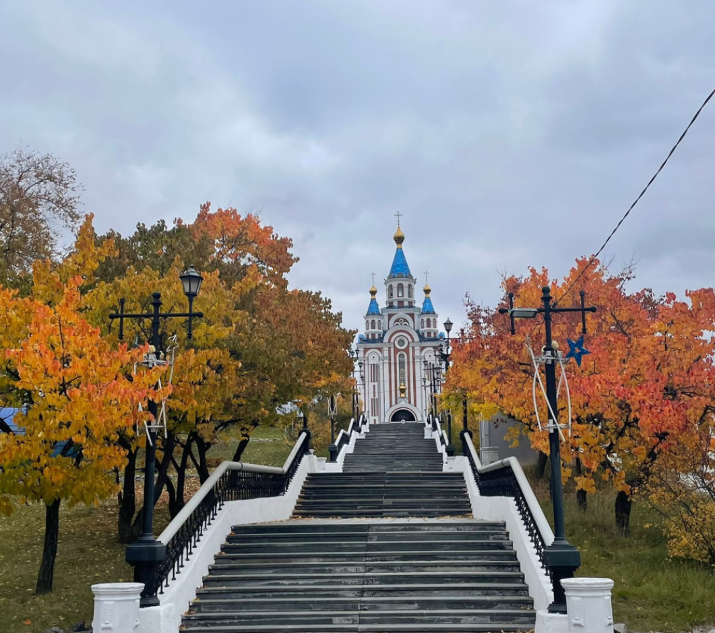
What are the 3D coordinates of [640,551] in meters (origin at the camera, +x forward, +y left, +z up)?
(13.39, -5.30, -4.41)

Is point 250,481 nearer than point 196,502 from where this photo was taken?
No

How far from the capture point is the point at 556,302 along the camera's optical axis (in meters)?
17.3

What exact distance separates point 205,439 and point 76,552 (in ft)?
14.3

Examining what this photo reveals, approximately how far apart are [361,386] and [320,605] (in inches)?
2526

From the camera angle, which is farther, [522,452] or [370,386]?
[370,386]

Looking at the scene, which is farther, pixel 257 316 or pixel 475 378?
pixel 475 378

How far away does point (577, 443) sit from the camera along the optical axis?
14.5 meters

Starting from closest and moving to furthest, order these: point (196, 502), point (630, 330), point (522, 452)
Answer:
point (196, 502) → point (630, 330) → point (522, 452)

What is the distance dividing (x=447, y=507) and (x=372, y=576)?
524 cm

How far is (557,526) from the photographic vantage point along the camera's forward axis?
979 cm

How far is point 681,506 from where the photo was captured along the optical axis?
571 inches

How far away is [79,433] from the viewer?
998cm

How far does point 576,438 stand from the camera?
47.7ft

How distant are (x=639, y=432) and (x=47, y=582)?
11596 millimetres

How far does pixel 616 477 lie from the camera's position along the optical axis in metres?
14.3

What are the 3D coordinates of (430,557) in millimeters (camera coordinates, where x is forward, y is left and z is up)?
(12294, -1247, -4127)

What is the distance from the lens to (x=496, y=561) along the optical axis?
1187cm

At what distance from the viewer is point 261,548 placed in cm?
1286

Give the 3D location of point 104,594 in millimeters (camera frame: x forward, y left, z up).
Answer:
(9117, 3203, -3514)

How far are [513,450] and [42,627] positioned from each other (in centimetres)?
2275

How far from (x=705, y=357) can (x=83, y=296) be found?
1205 centimetres

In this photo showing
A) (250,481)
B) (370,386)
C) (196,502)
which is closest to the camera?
(196,502)
